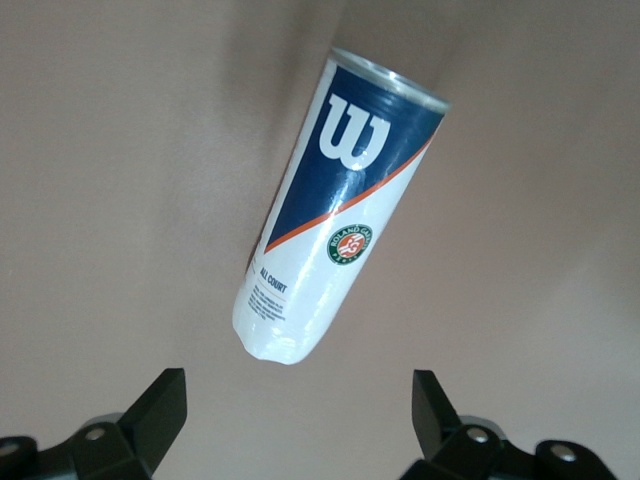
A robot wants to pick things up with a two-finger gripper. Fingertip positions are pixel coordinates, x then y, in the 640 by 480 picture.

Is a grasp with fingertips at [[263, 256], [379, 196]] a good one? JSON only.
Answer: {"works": false, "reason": "too_narrow"}

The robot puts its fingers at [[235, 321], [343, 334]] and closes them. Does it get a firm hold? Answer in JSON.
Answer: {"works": false, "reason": "off_balance"}

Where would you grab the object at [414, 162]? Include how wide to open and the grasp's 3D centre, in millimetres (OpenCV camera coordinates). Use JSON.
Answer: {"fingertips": [[255, 207], [378, 247]], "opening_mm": 88, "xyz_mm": [-2, -10, 256]}

